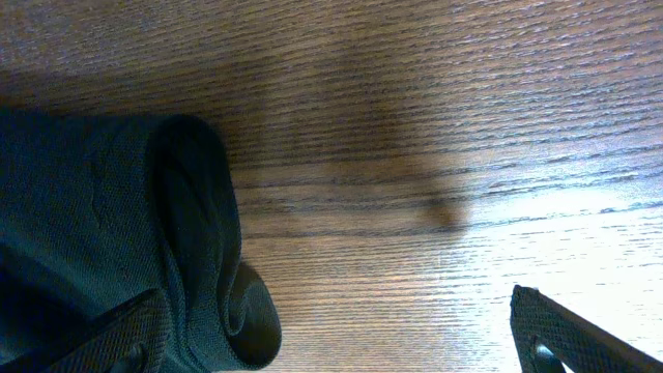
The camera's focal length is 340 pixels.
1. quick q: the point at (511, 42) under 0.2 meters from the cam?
yes
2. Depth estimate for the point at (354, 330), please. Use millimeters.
around 138 millimeters
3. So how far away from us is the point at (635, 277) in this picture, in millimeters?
around 113 millimeters
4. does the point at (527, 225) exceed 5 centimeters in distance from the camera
yes
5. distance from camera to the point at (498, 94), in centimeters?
around 10.4 centimeters
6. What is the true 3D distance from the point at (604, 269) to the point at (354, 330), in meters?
around 0.092 meters
